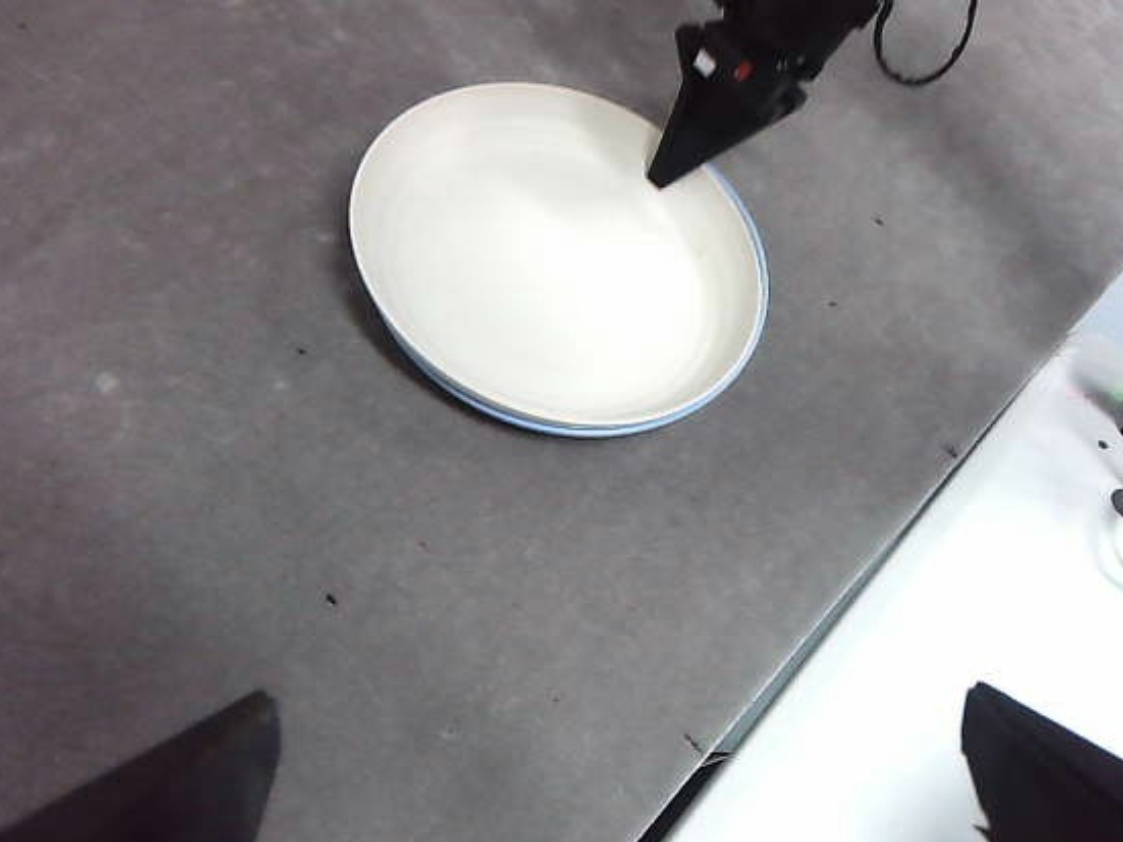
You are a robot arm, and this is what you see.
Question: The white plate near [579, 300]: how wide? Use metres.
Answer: 0.206 metres

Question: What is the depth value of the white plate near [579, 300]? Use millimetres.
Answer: 469 millimetres

